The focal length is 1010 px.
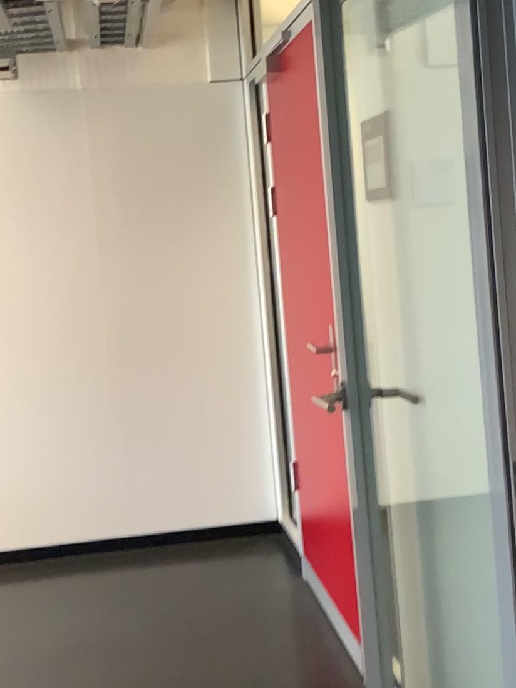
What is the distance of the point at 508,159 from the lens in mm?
1478

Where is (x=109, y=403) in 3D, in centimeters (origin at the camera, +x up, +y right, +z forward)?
(-27, -69, 463)

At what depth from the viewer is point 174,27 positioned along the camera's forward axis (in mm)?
4535

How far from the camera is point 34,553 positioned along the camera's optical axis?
15.2 feet

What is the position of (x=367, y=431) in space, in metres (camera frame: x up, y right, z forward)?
(-0.20, 0.25, 2.40)

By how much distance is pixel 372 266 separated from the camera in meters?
2.52

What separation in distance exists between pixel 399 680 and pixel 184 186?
265 centimetres

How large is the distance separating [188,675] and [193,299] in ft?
5.92

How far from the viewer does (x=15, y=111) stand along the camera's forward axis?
4.44m

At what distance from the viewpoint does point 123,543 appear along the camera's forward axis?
4.69 meters

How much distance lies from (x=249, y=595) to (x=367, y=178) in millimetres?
2129

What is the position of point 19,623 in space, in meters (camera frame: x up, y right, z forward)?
(-1.08, -0.92, 3.93)

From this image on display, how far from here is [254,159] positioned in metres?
4.60

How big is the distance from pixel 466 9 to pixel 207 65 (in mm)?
3203

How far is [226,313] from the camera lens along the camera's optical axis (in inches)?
184

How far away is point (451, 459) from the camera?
2.12 m
